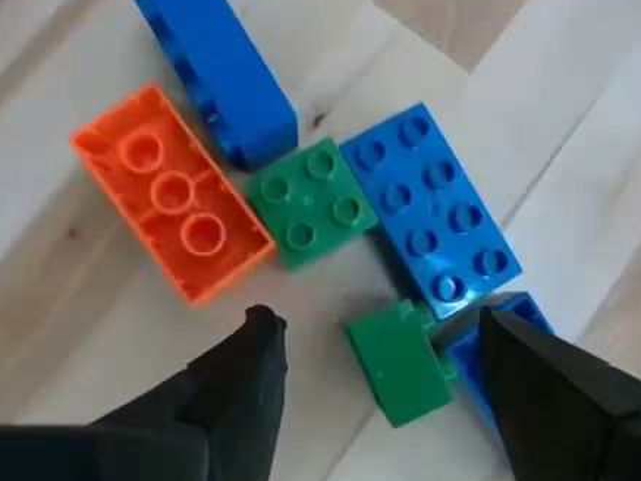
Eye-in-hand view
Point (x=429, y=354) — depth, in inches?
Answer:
5.2 in.
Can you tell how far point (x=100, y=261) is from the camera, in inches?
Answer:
Point (x=100, y=261) sits about 6.5 in away.
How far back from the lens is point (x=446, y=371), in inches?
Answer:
Depth: 5.5 in.
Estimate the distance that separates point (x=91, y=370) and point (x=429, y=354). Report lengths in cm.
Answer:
Around 11.1 cm.
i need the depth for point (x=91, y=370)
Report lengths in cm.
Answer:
It's about 16.0 cm away.
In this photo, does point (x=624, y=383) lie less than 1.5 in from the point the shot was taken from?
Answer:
no
